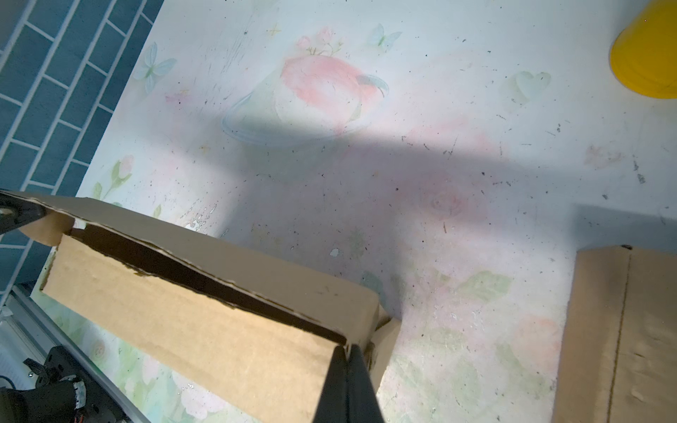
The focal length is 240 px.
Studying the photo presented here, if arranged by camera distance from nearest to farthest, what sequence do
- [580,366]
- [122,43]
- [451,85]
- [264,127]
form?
[580,366], [451,85], [264,127], [122,43]

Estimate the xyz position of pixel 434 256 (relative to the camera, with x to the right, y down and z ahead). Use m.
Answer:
(0.101, 0.037, 0.268)

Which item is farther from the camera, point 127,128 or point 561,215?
point 127,128

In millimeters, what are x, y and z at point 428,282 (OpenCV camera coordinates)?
(93, 63, 265)

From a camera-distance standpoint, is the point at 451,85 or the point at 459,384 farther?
the point at 451,85

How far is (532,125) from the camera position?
26.4 centimetres

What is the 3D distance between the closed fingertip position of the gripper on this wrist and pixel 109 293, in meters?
0.190

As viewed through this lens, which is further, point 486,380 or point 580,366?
point 486,380

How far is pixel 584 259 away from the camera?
0.712 ft

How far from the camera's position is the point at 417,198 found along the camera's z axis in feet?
0.936

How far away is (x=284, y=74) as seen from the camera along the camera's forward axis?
1.256ft

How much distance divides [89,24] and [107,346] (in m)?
0.585

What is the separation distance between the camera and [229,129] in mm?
396

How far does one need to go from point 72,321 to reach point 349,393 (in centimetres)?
61.6

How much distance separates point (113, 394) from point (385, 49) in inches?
24.91

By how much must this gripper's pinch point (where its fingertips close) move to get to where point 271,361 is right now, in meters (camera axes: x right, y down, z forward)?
(-0.037, 0.019, 0.032)

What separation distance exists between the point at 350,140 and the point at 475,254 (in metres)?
0.203

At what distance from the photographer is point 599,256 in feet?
0.653

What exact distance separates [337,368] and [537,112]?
327mm

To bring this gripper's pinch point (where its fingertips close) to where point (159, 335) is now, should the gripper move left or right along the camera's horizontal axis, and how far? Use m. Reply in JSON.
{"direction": "left", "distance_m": 0.120}

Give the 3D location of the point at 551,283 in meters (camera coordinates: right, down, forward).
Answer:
(0.202, 0.056, 0.233)

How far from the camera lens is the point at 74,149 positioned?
0.515 m

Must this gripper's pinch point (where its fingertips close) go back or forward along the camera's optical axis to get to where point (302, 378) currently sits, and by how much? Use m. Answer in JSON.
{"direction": "forward", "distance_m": 0.025}

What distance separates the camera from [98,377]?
0.382 metres

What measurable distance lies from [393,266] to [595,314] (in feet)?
0.557

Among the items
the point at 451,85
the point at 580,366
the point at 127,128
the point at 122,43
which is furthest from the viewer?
the point at 122,43

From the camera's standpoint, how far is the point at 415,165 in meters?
0.294
